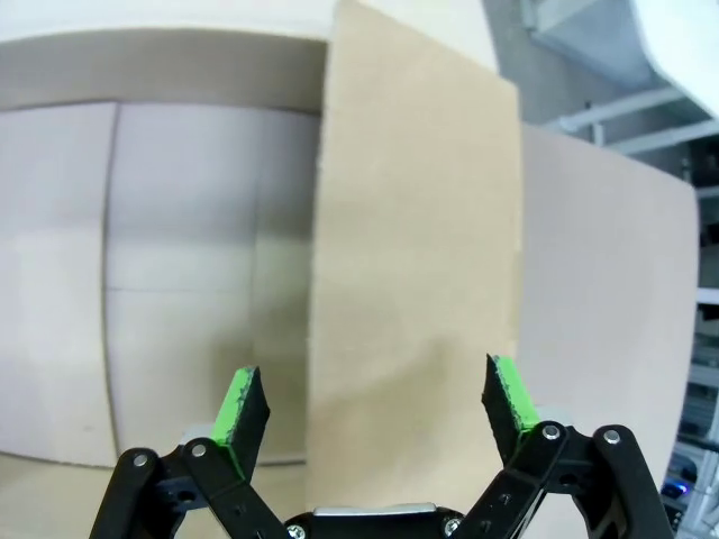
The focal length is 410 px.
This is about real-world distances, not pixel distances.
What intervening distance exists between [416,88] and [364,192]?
53 mm

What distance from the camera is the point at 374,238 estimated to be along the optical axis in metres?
0.147

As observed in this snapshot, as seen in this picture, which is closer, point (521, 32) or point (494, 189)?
point (494, 189)

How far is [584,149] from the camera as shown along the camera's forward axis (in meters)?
0.363

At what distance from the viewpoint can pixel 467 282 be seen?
0.592 ft

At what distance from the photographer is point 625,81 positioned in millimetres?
1498

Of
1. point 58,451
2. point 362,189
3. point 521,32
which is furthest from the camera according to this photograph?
point 521,32

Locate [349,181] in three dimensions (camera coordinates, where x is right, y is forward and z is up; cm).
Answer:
(-0.4, 13.9, 3.3)

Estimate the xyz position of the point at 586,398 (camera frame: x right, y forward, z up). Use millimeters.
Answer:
(238, 372, -126)

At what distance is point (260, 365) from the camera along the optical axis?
0.263 m

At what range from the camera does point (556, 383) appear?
355 millimetres

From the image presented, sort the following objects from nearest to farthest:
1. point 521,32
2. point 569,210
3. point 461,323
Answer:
point 461,323 < point 569,210 < point 521,32

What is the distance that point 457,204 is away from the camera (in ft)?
0.566

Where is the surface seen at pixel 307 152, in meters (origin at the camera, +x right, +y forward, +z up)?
(-0.036, 0.269, 0.086)

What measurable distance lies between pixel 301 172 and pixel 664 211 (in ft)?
1.480

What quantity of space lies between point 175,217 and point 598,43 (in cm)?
182.3

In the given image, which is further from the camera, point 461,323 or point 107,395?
point 107,395

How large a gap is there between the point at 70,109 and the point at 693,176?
286.7 centimetres

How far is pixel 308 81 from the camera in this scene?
0.693ft

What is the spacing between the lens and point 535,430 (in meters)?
0.093

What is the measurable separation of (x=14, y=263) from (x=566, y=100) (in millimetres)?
1787

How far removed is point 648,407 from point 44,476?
640 millimetres

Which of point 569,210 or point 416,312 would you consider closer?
point 416,312
